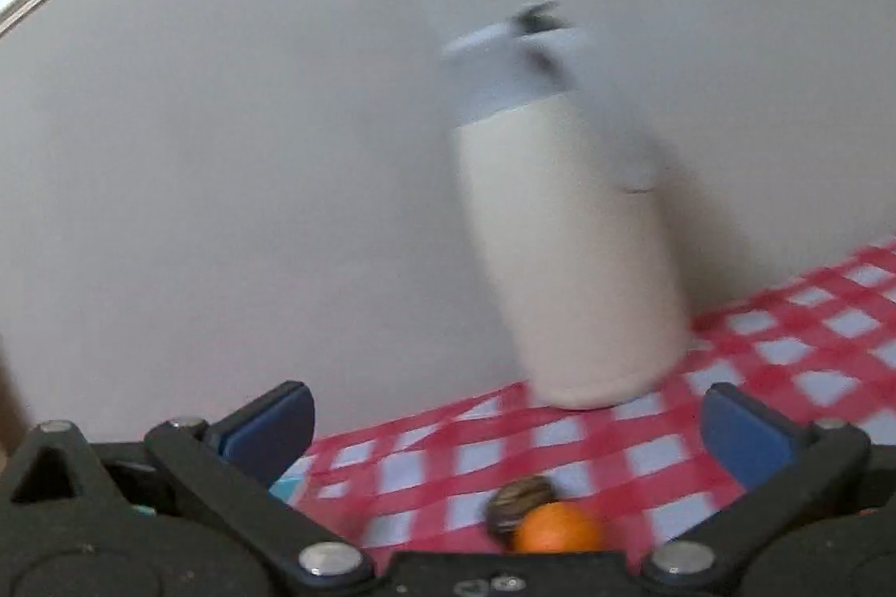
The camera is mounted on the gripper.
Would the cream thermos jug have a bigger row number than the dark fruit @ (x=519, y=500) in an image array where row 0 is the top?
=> no
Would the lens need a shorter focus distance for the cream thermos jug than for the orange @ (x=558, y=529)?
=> no
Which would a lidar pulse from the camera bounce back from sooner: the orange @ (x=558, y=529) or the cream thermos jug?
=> the orange
